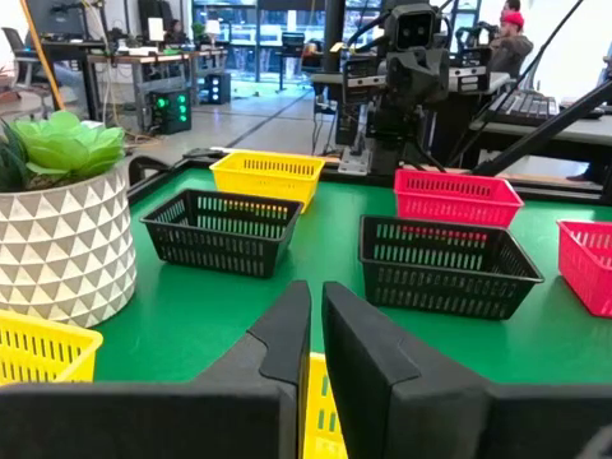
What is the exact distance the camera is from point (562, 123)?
0.652 metres

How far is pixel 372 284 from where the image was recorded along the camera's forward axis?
386mm

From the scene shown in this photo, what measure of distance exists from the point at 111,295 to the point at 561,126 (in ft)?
2.197

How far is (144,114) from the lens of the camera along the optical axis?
342.0cm

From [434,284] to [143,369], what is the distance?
0.254 meters

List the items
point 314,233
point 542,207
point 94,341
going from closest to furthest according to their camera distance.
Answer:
point 94,341, point 314,233, point 542,207

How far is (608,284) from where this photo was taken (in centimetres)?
39.1

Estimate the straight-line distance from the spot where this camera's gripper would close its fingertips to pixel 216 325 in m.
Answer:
0.267

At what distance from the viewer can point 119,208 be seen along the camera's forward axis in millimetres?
339

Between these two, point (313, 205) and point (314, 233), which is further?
point (313, 205)

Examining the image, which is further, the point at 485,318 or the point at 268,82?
the point at 268,82

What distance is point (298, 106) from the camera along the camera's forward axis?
4.401m

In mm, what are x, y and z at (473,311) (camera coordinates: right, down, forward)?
(152, 75, 386)

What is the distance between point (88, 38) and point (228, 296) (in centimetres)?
358.0

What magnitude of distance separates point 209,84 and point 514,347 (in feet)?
13.862

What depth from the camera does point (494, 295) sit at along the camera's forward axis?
1.228 ft

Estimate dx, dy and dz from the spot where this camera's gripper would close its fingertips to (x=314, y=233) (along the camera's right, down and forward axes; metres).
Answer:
(0.007, -0.014, 0.425)

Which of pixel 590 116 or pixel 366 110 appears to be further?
pixel 590 116

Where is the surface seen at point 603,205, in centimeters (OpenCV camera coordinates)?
(46.4, -3.7, 67.3)

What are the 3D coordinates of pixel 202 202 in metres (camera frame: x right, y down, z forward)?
(-0.132, -0.034, 0.514)

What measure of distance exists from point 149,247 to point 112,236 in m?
0.146

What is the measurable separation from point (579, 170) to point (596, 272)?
24.32 inches

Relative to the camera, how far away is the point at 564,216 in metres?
0.632

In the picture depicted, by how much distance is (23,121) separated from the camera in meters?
0.307

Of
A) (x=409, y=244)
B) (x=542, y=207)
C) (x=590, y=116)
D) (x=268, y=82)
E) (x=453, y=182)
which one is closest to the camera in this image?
(x=409, y=244)

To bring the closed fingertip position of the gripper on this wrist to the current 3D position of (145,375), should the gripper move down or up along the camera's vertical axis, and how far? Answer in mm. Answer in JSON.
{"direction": "down", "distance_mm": 89}

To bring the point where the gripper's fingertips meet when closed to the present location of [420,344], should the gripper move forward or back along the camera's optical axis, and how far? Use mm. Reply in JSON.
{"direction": "back", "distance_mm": 38}
